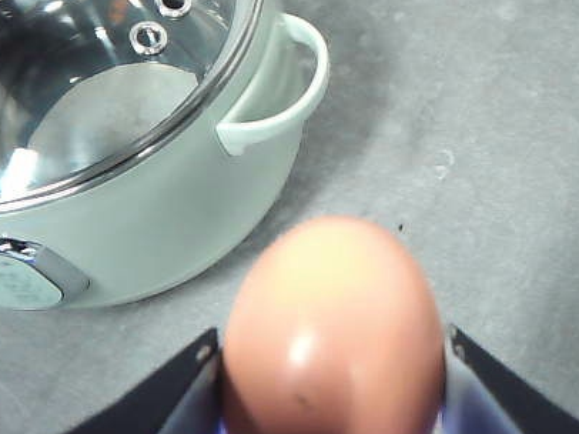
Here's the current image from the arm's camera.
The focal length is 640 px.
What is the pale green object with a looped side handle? An electric cooking pot
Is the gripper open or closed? The gripper is partly open, with its jaws apart on either side of an object.
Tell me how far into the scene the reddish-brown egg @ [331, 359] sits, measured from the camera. about 103mm
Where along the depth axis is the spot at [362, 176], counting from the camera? about 410mm
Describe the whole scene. A brown egg sits between the gripper's jaws at the bottom of the view. Behind it, to the upper left, is a pale green electric pot with a clear lid. The surface around them is a mottled grey.
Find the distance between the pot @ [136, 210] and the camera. about 296mm
